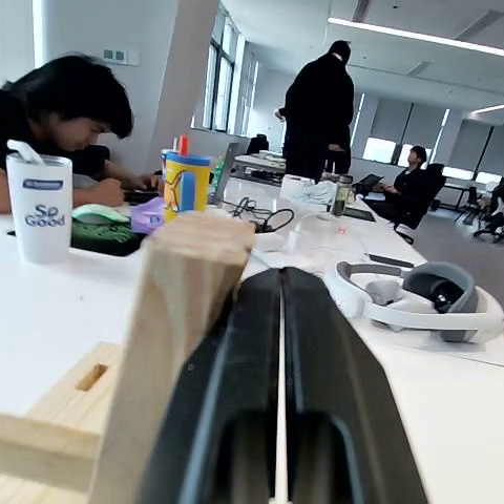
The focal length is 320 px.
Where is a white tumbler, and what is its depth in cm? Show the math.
Pixel: (40, 188)
Edge pixels: (39, 164), (39, 263)
Span in pixels = 263 − 164 = 99 px
Actual span ≈ 16.0 cm
Depth = focal length × actual span / span in pixels = 320 × 16.0 / 99 = 51.7 cm
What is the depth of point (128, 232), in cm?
74.6
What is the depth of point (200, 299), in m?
0.078
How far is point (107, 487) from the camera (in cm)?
9.0
